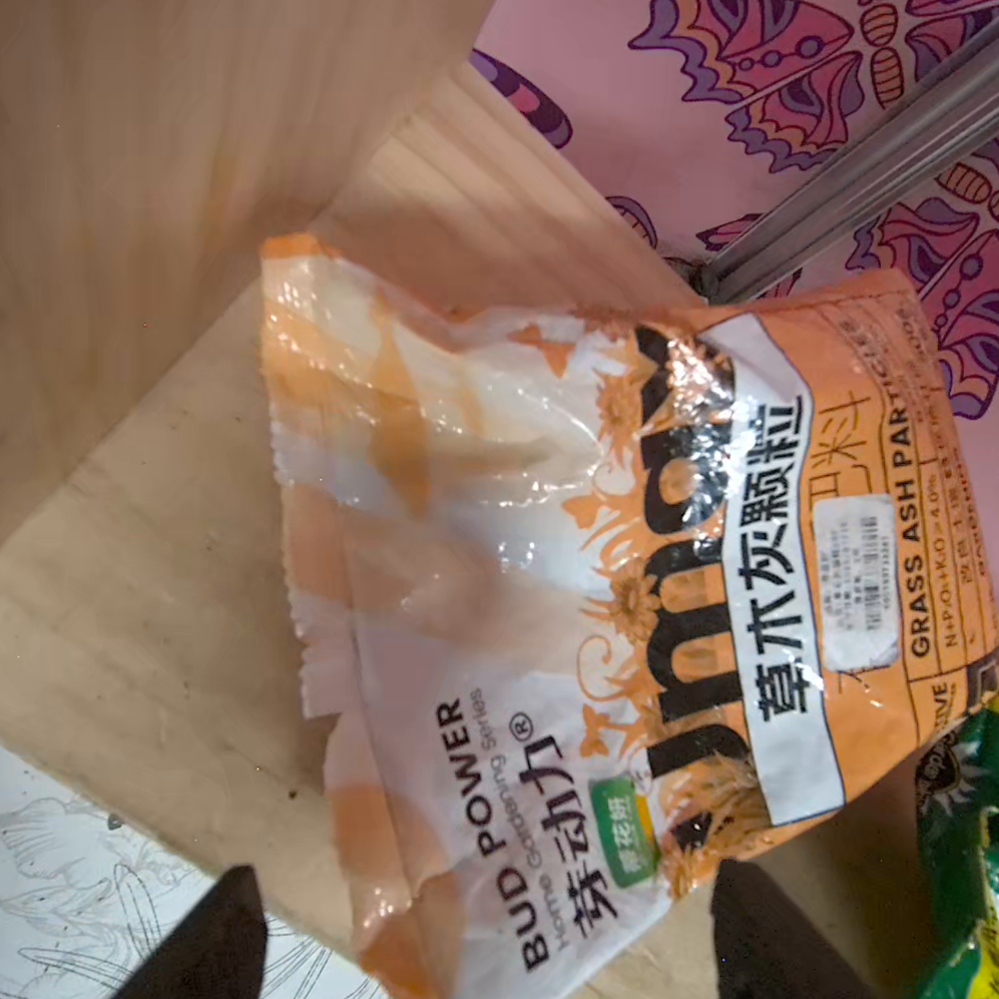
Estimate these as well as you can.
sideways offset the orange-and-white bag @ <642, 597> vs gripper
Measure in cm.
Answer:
right: 3.0 centimetres
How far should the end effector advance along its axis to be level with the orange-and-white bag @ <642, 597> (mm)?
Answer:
60 millimetres
